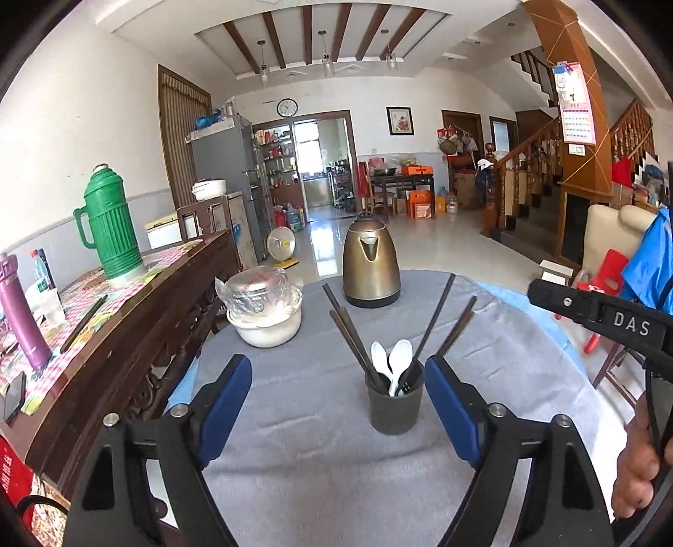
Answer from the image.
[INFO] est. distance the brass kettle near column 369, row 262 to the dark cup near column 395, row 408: 0.377 metres
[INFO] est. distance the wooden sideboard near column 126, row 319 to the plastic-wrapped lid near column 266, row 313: 0.282 metres
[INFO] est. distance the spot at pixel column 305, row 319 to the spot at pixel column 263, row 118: 4.423 metres
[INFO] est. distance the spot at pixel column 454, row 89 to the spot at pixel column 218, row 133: 4.306 metres
